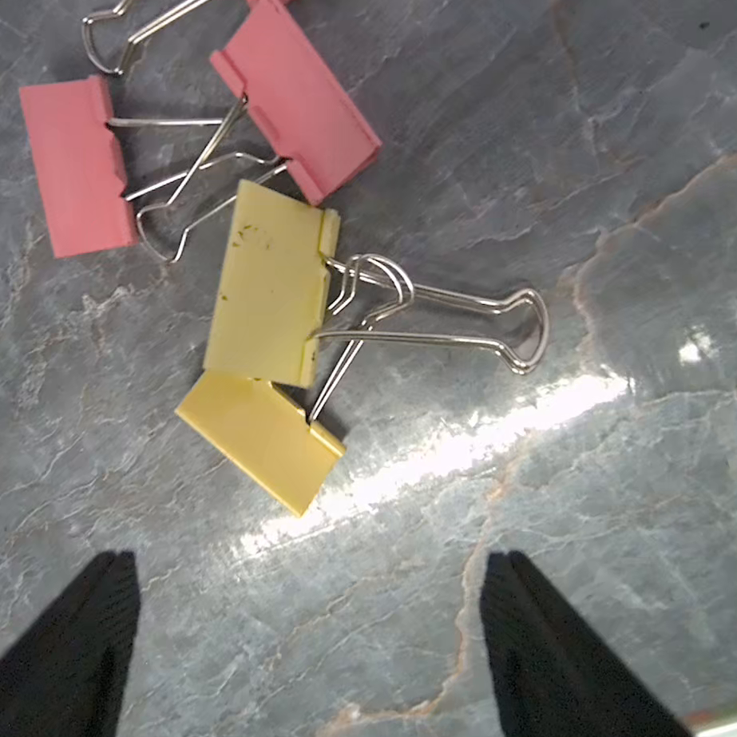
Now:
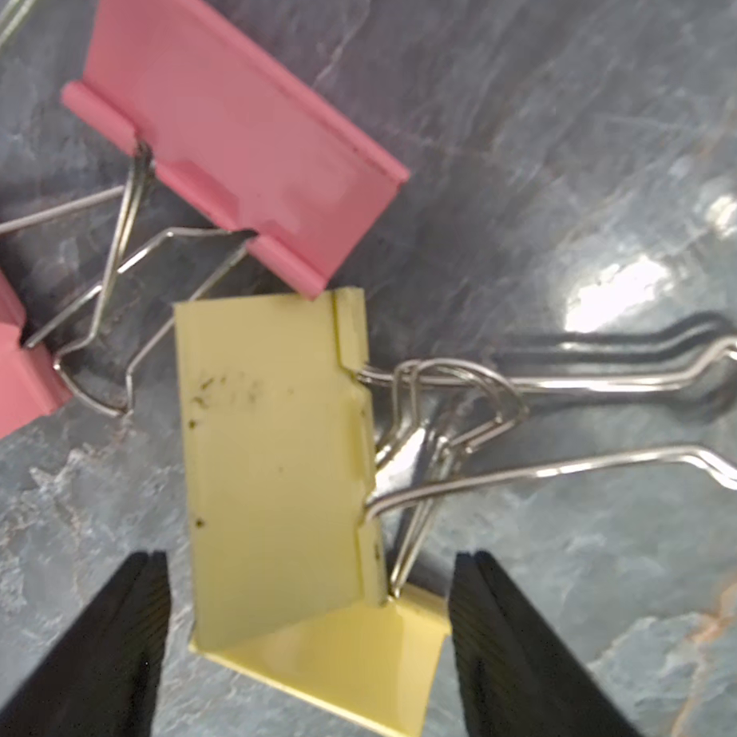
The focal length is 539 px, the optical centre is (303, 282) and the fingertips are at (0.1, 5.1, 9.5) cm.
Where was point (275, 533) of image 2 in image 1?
[260, 323]
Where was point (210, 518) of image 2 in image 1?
[229, 296]
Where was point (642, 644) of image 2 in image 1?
[456, 497]
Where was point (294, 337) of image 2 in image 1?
[298, 225]
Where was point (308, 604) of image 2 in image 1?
[268, 371]
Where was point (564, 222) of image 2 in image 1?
[457, 208]
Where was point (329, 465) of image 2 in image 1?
[298, 301]
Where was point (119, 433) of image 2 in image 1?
[157, 281]
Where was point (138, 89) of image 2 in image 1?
[251, 65]
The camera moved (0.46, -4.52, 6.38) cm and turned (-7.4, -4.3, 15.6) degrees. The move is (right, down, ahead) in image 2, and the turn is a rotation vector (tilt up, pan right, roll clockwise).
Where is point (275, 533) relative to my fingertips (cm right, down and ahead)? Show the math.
Match in image 1: (260, 323)
Lens distortion: small
Without the rotation = (260, 323) rotated by (7.4, 4.3, -15.6) degrees = (303, 259)
Parallax in y = 259 − 533 = -274 px
Pixels from centre = 259 − 282 = -23 px
Depth = (focal length × move down − pixels from centre × move ahead) ÷ parallax = (539 × (-4.52) − (-23) × 6.38) ÷ (-274) = (-2436.28 − (-146.74)) ÷ (-274) = -2289.54 ÷ (-274) = 8.4 cm
Right of the camera ≈ -0.4 cm
Down from the camera ≈ 3.6 cm
From the fingertips = (right, down, depth) − fingertips = (-0.4, 3.6, 8.4) − (0.1, 5.1, 9.5) = (-0.5, -1.5, -1.1) cm
If I closed now, would that point be between the fingertips? maybe
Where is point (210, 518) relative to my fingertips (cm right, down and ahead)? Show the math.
Match in image 1: (229, 296)
Lens distortion: small
Without the rotation = (229, 296) rotated by (7.4, 4.3, -15.6) degrees = (266, 241)
Parallax in y = 241 − 518 = -277 px
Pixels from centre = 241 − 282 = -41 px
Depth = (focal length × move down − pixels from centre × move ahead) ÷ parallax = (539 × (-4.52) − (-41) × 6.38) ÷ (-277) = (-2436.28 − (-261.58)) ÷ (-277) = -2174.7 ÷ (-277) = 7.9 cm
Right of the camera ≈ -1.4 cm
Down from the camera ≈ 3.2 cm
From the fingertips = (right, down, depth) − fingertips = (-1.4, 3.2, 7.9) − (0.1, 5.1, 9.5) = (-1.5, -1.9, -1.6) cm
If I closed now, would that point be between the fingertips? no
